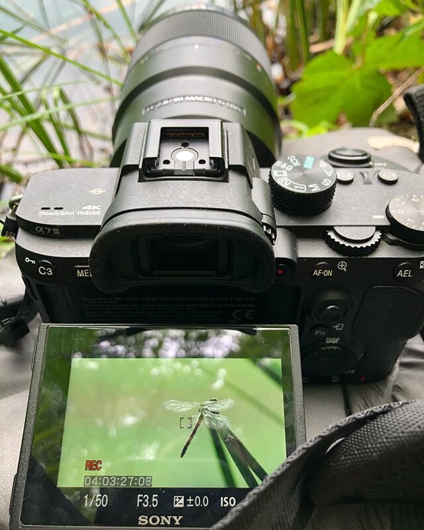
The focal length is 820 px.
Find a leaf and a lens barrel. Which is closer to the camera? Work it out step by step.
Leaf: pixel (337, 91), depth ≈ 54.2 cm
Lens barrel: pixel (201, 78), depth ≈ 41.5 cm
Compare the depths: 41.5 < 54.2
Answer: lens barrel
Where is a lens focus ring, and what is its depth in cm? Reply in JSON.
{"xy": [201, 28], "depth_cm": 44.7}
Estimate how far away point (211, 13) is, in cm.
45.9
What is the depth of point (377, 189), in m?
0.36
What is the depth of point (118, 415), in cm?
33.5
